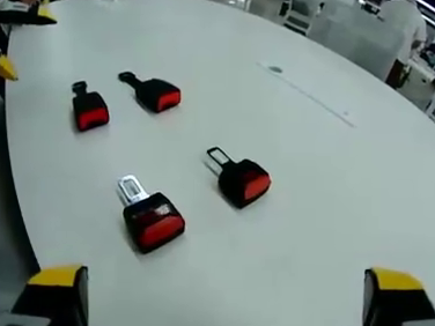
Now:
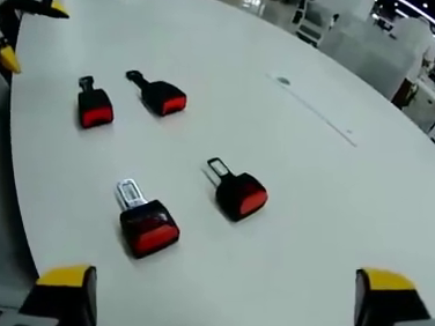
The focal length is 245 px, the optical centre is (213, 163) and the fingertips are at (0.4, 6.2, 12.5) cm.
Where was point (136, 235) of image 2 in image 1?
[140, 229]
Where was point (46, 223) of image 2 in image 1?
[49, 226]
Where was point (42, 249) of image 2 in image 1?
[46, 252]
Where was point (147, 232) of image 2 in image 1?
[151, 226]
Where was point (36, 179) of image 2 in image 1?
[36, 185]
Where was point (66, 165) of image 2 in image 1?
[65, 169]
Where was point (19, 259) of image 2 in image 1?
[23, 265]
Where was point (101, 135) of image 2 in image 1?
[97, 137]
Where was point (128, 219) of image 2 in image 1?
[132, 214]
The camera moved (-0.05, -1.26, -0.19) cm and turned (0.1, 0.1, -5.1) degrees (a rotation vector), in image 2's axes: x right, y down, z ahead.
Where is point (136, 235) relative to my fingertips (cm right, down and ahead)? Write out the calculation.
Same point in image 1: (140, 229)
Lens distortion: too large to triangulate
Estimated depth ≈ 20.9 cm
Right of the camera ≈ -7.1 cm
Down from the camera ≈ 6.6 cm
From the fingertips = (right, down, depth) - fingertips = (-7.1, 6.6, 20.9) - (0.4, 6.2, 12.5) = (-7.5, 0.4, 8.4) cm
If I closed now, would that point be between the fingertips? no
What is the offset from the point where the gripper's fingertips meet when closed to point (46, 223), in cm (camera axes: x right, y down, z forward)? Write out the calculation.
Same point in image 1: (49, 226)
Lens distortion: too large to triangulate
Estimated depth ≈ 20.9 cm
Right of the camera ≈ -17.6 cm
Down from the camera ≈ 6.4 cm
From the fingertips = (right, down, depth) - fingertips = (-17.6, 6.4, 20.9) - (0.4, 6.2, 12.5) = (-18.0, 0.2, 8.4) cm
If I closed now, would that point be between the fingertips? no
